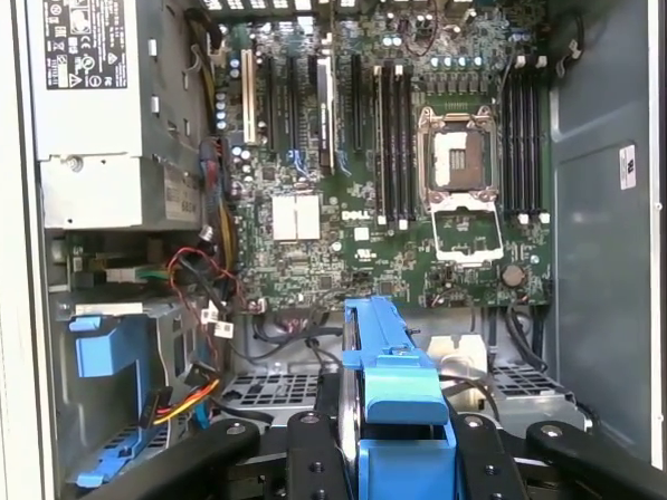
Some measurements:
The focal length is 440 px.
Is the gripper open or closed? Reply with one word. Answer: Closed
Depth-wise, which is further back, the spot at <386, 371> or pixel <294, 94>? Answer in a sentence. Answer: Of the two, the spot at <386, 371> and pixel <294, 94>, the farther is pixel <294, 94>.
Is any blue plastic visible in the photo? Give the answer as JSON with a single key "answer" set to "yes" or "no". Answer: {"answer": "yes"}
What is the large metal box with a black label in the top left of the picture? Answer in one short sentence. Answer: It is the computer's power supply unit.
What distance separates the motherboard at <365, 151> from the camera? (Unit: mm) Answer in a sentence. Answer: The range from the camera to the motherboard at <365, 151> is 437 millimeters.
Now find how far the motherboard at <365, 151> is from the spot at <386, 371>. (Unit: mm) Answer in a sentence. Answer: The direct distance between the spot at <386, 371> and the motherboard at <365, 151> works out to 355 millimeters.
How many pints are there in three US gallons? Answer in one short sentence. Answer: There are 24 US pints in three US gallons.
